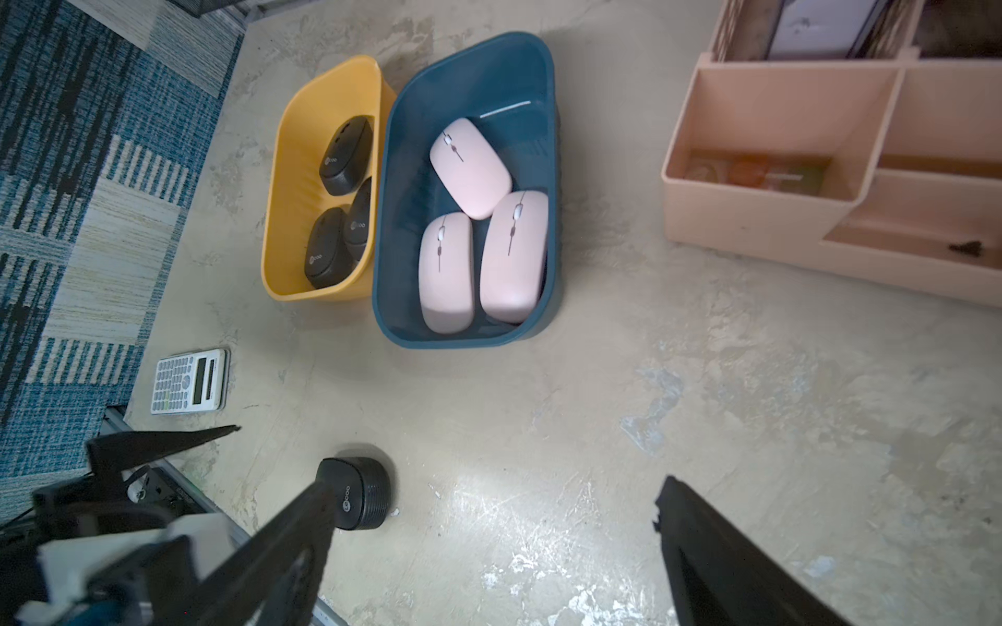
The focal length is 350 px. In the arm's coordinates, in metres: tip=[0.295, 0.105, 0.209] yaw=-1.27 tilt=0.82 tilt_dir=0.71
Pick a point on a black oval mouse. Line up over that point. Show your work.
Black oval mouse: at (346, 157)
Going straight down, the gripper lands at: (595, 451)
Gap right in the picture ≈ -0.260 m
Gap up in the picture ≈ 0.294 m
Picture right, in the arm's axes = (cos(yaw), sin(yaw)) = (cos(-1.27), sin(-1.27)) = (0.296, -0.955)
Picture up, in the arm's axes = (-sin(yaw), cos(yaw)) = (0.955, 0.296)
Move = gap right × picture right + gap up × picture up = -0.260 × (0.296, -0.955) + 0.294 × (0.955, 0.296) = (0.204, 0.335) m
New position = tip + move = (0.295, 0.105) + (0.204, 0.335) = (0.499, 0.440) m
Distance to move = √(0.204² + 0.335²) = 0.392 m
Lined up to begin with (within 0.02 m)? 0.392 ≥ 0.02, so no
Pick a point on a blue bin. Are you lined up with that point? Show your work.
Blue bin: at (492, 83)
Going straight down, the gripper lands at: (595, 451)
Gap right in the picture ≈ -0.069 m
Gap up in the picture ≈ 0.308 m
Picture right, in the arm's axes = (cos(yaw), sin(yaw)) = (cos(-1.27), sin(-1.27)) = (0.296, -0.955)
Picture up, in the arm's axes = (-sin(yaw), cos(yaw)) = (0.955, 0.296)
Move = gap right × picture right + gap up × picture up = -0.069 × (0.296, -0.955) + 0.308 × (0.955, 0.296) = (0.274, 0.157) m
New position = tip + move = (0.295, 0.105) + (0.274, 0.157) = (0.569, 0.262) m
Distance to move = √(0.274² + 0.157²) = 0.316 m
Lined up (within 0.02 m)? 0.316 ≥ 0.02, so no
